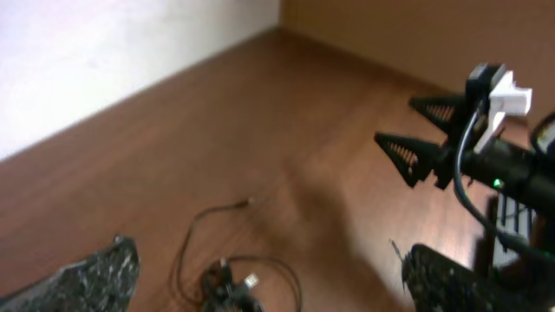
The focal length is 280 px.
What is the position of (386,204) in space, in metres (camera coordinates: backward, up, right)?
(-0.503, -0.086, 0.194)

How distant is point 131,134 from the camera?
0.562 metres

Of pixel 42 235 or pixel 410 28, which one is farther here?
pixel 410 28

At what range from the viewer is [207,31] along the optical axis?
0.739 meters

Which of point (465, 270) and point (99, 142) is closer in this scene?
point (465, 270)

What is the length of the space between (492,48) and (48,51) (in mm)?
941

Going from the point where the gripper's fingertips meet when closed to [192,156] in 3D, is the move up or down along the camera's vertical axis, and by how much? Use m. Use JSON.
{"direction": "up", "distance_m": 0.034}

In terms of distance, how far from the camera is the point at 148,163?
0.514 m

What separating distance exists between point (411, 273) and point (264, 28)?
0.981 meters

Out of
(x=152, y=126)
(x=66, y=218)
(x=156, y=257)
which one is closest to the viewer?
(x=156, y=257)

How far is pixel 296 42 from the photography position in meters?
0.945

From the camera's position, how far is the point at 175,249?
0.407 meters

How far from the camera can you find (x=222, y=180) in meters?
0.504

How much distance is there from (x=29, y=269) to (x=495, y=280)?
25.27 inches

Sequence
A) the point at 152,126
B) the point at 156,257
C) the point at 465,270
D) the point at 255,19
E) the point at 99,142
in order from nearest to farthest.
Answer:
1. the point at 465,270
2. the point at 156,257
3. the point at 99,142
4. the point at 152,126
5. the point at 255,19

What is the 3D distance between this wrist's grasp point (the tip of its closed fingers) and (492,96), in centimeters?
29.4

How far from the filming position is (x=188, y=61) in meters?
0.733

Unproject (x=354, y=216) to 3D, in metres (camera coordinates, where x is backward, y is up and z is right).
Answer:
(-0.479, -0.101, 0.130)

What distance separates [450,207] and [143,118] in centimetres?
63.6

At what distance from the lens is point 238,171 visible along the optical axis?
522 mm

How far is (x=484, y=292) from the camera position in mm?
65

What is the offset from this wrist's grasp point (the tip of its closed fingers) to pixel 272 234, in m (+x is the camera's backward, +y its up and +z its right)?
(-0.344, -0.087, -0.008)

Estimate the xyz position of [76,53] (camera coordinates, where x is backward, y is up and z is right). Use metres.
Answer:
(-0.499, 0.186, -0.361)

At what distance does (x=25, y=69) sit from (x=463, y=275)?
614 mm

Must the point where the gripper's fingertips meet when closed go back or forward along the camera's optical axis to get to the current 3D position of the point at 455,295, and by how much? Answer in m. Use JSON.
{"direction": "back", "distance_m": 0.023}

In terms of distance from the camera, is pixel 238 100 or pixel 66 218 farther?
pixel 238 100

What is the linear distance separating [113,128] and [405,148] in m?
0.542
